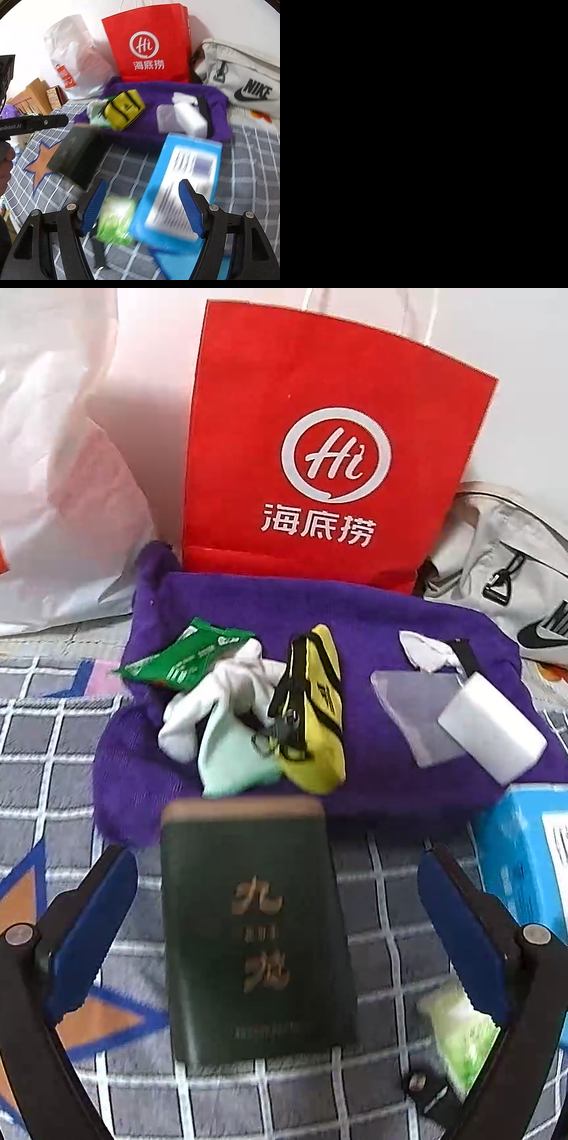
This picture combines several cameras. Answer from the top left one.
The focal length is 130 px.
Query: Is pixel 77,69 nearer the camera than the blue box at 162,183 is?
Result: No
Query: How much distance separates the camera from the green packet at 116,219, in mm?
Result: It's 166 millimetres away.
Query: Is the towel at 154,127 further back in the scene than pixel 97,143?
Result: Yes
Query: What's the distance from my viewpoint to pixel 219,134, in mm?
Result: I'd say 210 millimetres.
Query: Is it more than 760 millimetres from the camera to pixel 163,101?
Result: No
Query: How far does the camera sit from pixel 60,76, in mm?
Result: The camera is 384 millimetres from pixel 60,76.
